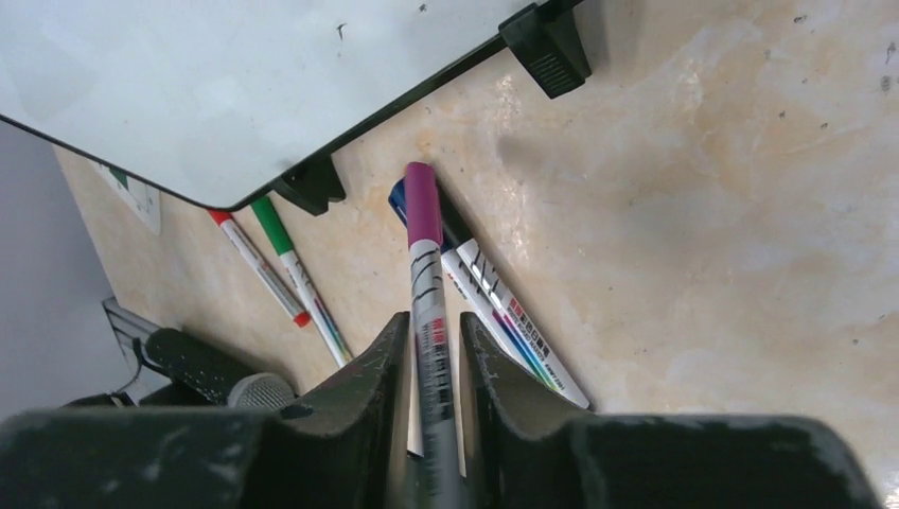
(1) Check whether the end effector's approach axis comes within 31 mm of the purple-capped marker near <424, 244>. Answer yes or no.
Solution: yes
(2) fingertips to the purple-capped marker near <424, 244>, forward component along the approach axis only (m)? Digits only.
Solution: 0.018
